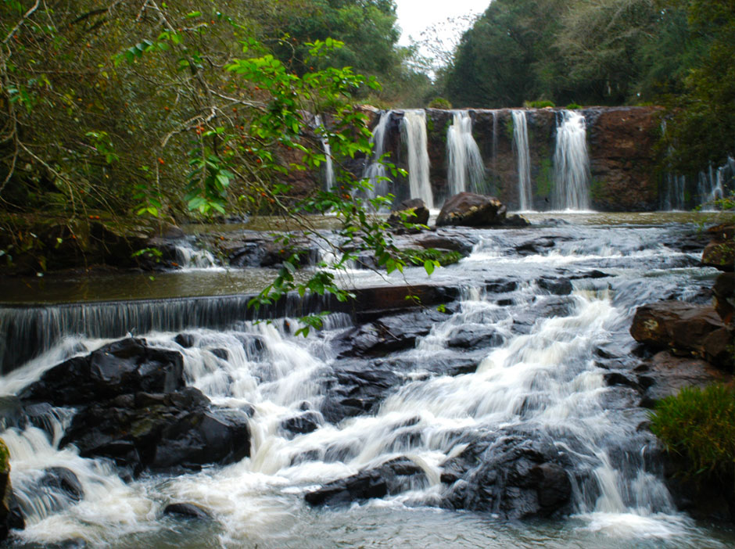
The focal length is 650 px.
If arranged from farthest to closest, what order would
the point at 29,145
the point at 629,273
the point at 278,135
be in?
the point at 629,273, the point at 29,145, the point at 278,135

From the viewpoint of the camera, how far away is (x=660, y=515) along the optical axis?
18.1 ft

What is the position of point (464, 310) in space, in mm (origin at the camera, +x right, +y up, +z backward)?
(1492, -545, -10023)

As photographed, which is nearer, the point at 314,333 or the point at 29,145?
the point at 29,145

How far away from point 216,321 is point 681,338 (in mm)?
5989

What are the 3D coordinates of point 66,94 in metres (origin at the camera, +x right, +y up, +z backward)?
(-2.74, 1.64, -5.95)

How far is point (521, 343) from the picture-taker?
8.83 m

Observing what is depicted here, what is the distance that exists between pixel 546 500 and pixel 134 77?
617 centimetres

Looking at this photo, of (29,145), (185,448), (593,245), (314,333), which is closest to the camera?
(29,145)

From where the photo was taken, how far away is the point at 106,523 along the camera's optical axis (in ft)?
18.0

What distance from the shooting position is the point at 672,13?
89.6 ft

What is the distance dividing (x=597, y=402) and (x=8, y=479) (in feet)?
18.9

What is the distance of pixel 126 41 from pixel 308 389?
461 cm

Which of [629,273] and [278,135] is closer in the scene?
[278,135]

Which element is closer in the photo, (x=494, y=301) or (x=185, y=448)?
(x=185, y=448)

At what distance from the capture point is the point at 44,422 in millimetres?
6723

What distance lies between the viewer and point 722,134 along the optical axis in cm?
1530

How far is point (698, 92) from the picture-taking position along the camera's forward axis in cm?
1503

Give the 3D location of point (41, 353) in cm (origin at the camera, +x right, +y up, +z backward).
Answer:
(-409, -100, -822)

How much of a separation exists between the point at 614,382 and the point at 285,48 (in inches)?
1029

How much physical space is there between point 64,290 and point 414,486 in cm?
688

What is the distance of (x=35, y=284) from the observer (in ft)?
35.4

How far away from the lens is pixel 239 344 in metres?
8.73
